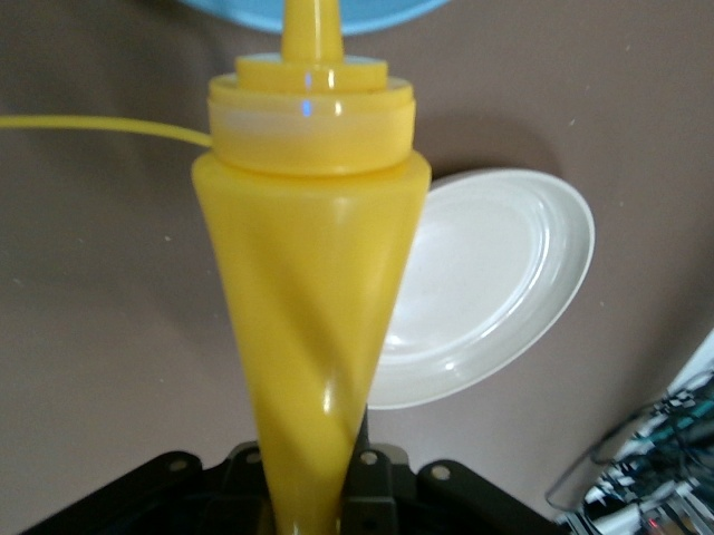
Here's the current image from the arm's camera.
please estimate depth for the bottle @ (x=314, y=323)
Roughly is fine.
Its depth is about 8 cm.

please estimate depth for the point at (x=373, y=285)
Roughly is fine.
Its depth is about 9 cm.

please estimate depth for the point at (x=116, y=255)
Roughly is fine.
Its depth is about 20 cm.

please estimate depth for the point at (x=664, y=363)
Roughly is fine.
Its depth is about 58 cm.

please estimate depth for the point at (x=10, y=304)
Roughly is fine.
Its depth is about 20 cm.

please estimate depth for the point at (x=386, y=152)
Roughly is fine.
Its depth is about 9 cm.

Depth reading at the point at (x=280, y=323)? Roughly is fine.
Around 8 cm.

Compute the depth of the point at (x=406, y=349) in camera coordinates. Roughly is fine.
About 32 cm from the camera.

